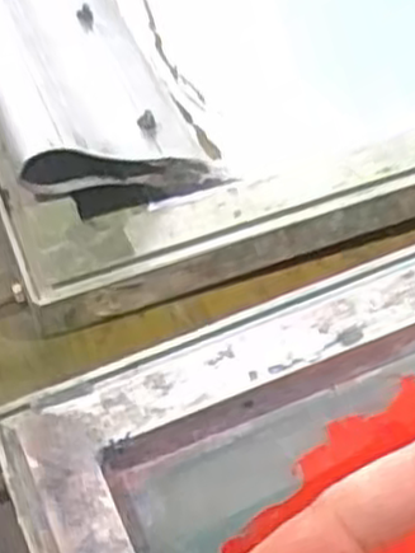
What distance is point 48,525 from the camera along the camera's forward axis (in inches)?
13.37

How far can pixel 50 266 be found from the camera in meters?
0.420

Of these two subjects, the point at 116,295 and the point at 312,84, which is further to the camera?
the point at 312,84

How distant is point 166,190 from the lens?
46.6 cm

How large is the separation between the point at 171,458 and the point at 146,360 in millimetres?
42

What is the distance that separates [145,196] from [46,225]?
0.056m

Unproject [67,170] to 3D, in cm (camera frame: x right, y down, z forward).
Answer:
(-6.5, -4.9, 43.2)

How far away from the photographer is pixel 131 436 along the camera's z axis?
0.358 metres

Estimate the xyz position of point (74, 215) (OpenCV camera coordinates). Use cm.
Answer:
(-6.3, -2.9, 43.6)

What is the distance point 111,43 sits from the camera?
51.3 centimetres

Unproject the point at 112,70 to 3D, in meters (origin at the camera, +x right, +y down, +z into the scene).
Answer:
(-0.051, -0.109, 0.494)

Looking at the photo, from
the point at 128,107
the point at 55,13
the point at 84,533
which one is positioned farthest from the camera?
the point at 55,13

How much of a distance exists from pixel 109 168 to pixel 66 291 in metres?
0.066

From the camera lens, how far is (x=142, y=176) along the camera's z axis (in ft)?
1.490

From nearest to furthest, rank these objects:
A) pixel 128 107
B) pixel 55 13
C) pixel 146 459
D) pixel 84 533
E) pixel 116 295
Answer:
pixel 84 533, pixel 146 459, pixel 116 295, pixel 128 107, pixel 55 13

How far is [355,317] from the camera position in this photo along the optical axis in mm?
387

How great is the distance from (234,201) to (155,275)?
0.053 metres

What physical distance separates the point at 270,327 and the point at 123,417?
0.072 m

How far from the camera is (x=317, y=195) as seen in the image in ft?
1.449

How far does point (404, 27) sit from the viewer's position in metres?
0.570

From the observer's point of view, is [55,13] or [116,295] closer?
[116,295]

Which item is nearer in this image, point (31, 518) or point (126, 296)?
point (31, 518)

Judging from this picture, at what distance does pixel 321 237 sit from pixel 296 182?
2.9 centimetres
